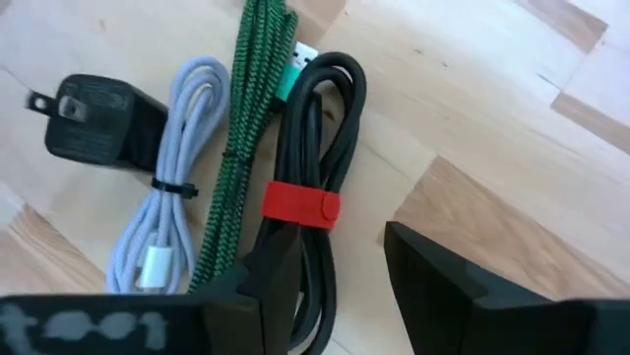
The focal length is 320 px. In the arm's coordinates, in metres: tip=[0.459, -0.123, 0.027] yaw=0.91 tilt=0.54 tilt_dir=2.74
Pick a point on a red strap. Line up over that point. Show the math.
Red strap: pixel (299, 205)
Where the gripper would land: (350, 236)
Error right in the image ~ -0.017 m
Error up in the image ~ 0.011 m
Image right, in the arm's axes = (cos(yaw), sin(yaw)) = (cos(0.91), sin(0.91)) = (0.614, 0.790)
Image up, in the arm's axes = (-sin(yaw), cos(yaw)) = (-0.790, 0.614)
Move = error right * image right + error up * image up = -0.017 * (0.614, 0.790) + 0.011 * (-0.790, 0.614) = (-0.019, -0.007) m
Goal = tip + move = (0.459, -0.123) + (-0.019, -0.007) = (0.440, -0.130) m
Distance to move = sqrt((-0.019)**2 + (-0.007)**2) = 0.02025 m
Already lined up (within 0.02 m)? 0.02025 >= 0.02, so no
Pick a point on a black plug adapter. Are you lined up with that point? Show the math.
Black plug adapter: pixel (94, 124)
Where the gripper would land: (350, 236)
Error right in the image ~ -0.088 m
Error up in the image ~ 0.039 m
Image right, in the arm's axes = (cos(yaw), sin(yaw)) = (cos(0.91), sin(0.91)) = (0.614, 0.790)
Image up, in the arm's axes = (-sin(yaw), cos(yaw)) = (-0.790, 0.614)
Move = error right * image right + error up * image up = -0.088 * (0.614, 0.790) + 0.039 * (-0.790, 0.614) = (-0.085, -0.046) m
Goal = tip + move = (0.459, -0.123) + (-0.085, -0.046) = (0.374, -0.169) m
Distance to move = sqrt((-0.085)**2 + (-0.046)**2) = 0.097 m
Lined up (within 0.02 m)? 0.097 >= 0.02, so no
